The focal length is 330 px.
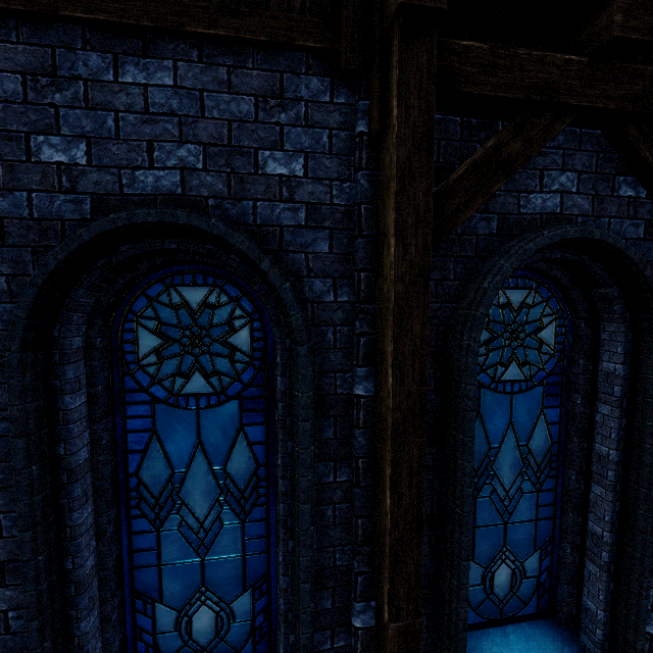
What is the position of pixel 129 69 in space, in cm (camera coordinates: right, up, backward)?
(-130, 169, -215)

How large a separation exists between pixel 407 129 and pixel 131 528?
3.74m

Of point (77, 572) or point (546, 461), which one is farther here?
point (546, 461)

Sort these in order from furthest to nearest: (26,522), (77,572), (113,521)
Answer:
(113,521) > (77,572) > (26,522)

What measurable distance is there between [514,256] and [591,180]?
1.18 meters

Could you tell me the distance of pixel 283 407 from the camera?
8.00 feet

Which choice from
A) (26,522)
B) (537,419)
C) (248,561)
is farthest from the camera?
(537,419)

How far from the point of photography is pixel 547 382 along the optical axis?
3322 millimetres

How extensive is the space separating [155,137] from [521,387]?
380 cm

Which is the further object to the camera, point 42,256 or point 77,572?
point 77,572

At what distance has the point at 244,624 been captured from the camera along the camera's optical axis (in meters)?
3.01

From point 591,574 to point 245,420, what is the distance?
3.68 m

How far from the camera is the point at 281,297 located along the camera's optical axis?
2.16m

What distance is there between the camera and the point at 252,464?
2.90 m

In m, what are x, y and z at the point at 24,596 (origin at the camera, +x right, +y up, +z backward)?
(-1.89, -1.69, -2.05)

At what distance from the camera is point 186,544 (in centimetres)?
287

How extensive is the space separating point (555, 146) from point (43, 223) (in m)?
3.87

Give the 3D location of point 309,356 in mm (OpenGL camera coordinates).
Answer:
(-116, -207, -2248)

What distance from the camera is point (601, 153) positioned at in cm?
276

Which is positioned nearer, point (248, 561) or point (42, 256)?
point (42, 256)

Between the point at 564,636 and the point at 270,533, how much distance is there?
329 centimetres

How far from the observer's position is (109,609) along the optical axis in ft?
8.85

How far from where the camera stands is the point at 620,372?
2.91m
